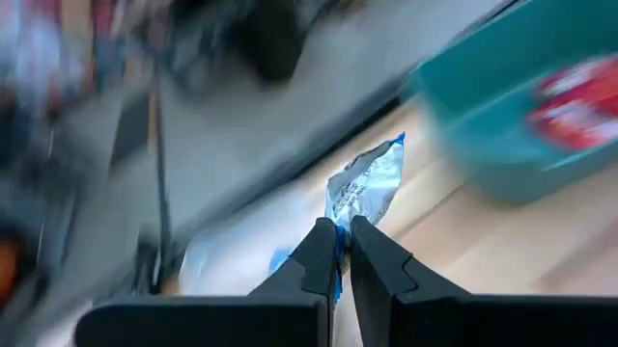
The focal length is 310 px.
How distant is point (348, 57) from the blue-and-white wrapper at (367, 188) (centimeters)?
I'd say 221.8 cm.
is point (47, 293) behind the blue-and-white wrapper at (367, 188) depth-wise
yes
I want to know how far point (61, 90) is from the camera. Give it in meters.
Its depth is about 2.725 m.
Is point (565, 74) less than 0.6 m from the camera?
yes
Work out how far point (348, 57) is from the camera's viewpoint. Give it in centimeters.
Estimated at 217.1 cm.
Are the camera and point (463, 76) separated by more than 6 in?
yes
